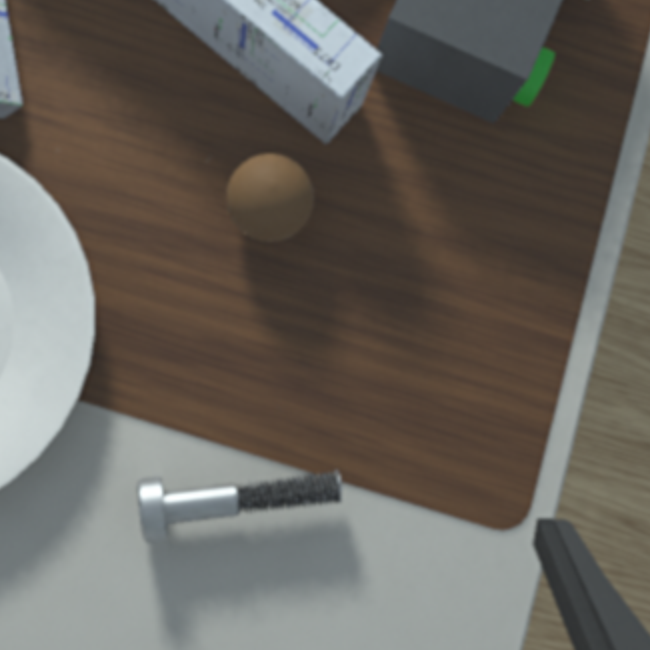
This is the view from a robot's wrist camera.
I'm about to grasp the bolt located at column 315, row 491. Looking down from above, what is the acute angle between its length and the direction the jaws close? 8 deg
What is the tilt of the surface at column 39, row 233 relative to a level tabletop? 27 deg
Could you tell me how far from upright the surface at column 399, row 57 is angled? 0 deg
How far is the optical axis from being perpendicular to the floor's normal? 78 deg
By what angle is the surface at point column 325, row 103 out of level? 90 deg
